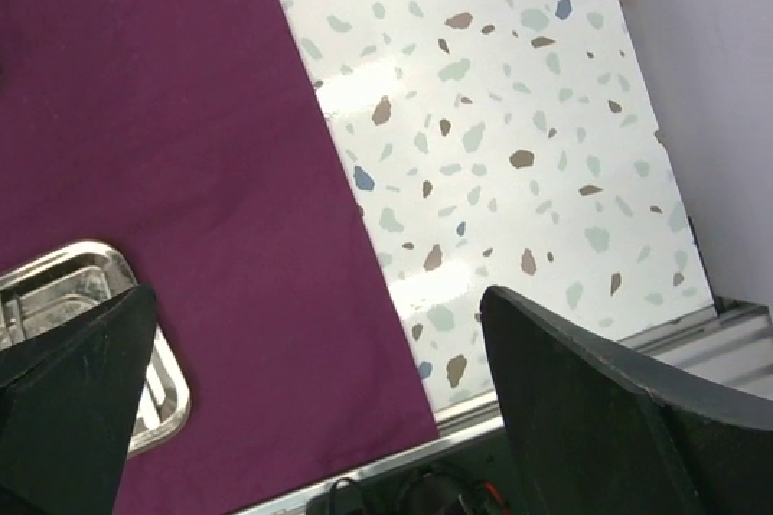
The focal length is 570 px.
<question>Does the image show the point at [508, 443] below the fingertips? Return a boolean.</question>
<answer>true</answer>
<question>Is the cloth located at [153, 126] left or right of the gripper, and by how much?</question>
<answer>left by 12.5 cm</answer>
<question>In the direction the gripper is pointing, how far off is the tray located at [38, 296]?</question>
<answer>15.2 cm</answer>
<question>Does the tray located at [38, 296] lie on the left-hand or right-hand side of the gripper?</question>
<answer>left</answer>
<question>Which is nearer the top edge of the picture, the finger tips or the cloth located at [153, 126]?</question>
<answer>the cloth located at [153, 126]</answer>
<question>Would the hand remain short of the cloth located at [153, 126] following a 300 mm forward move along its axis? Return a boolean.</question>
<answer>false</answer>
